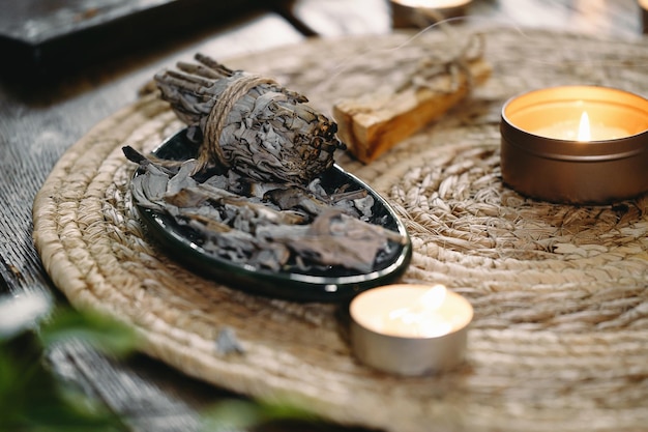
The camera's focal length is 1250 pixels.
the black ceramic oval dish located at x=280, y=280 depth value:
16 inches
